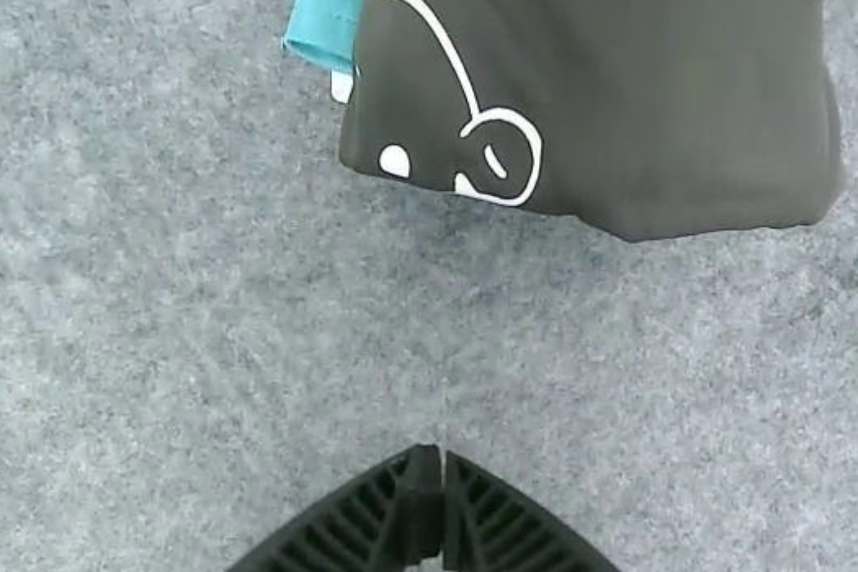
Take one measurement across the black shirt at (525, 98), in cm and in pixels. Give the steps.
Real size ≈ 13.9 cm
Endpoints: (350, 98), (832, 98)
Apparent size = 832 - 350 = 482 px
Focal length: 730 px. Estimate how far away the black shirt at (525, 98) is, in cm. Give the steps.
Depth = focal length * real size / apparent size = 730 * 13.9 / 482 = 21.1 cm
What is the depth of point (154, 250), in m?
0.26
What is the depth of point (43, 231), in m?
0.26
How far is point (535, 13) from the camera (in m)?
0.21
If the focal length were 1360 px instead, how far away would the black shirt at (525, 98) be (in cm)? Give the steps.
Depth = focal length * real size / apparent size = 1360 * 13.9 / 482 = 39.2 cm
